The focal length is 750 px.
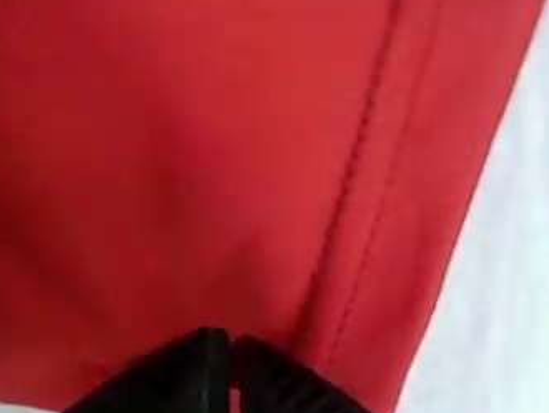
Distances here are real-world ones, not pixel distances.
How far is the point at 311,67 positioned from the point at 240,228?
31mm

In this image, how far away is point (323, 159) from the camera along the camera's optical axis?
13.4 cm

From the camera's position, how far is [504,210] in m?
0.14

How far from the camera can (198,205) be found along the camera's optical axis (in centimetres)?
13.6

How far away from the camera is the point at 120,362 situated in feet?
0.46

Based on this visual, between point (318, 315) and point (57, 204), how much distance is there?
2.04 inches

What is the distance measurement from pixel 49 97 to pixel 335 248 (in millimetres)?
57

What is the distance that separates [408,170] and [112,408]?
66 millimetres

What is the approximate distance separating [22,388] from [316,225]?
65mm

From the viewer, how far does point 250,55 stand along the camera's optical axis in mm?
130

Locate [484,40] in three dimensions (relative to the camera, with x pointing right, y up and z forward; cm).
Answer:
(3.6, 2.8, 13.1)

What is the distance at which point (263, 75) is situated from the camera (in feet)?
0.43

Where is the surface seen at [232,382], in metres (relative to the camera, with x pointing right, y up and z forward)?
(-0.008, -0.031, 0.132)

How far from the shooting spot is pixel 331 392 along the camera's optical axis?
116mm

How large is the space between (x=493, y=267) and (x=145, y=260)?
6.5cm

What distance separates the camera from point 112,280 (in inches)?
5.40

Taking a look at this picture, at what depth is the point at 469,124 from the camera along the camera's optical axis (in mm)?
134

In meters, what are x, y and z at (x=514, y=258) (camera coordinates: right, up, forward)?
(0.045, -0.010, 0.142)
